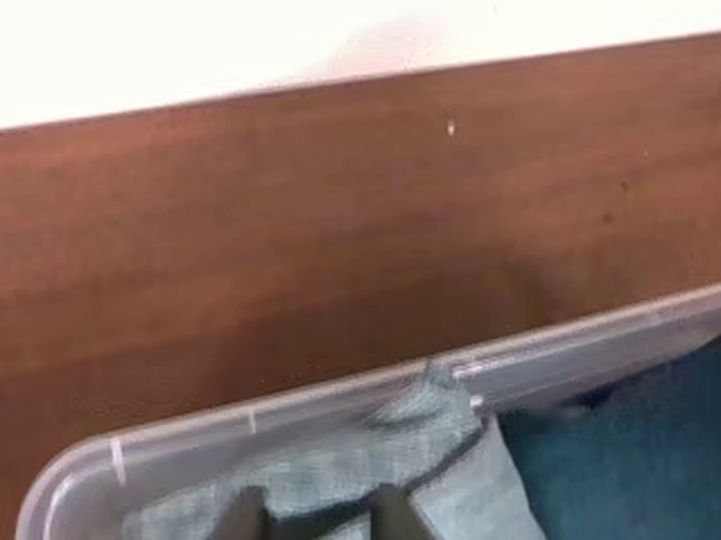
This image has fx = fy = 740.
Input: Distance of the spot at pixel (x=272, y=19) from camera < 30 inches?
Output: yes
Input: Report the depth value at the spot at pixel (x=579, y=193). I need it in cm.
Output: 48.9 centimetres
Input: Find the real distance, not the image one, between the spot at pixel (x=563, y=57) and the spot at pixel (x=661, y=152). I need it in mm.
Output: 98 millimetres
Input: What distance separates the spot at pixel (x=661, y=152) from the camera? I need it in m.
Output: 0.523 metres
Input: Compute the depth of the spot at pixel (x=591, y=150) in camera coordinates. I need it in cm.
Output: 50.8 centimetres
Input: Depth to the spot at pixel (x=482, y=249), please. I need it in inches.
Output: 17.7 inches
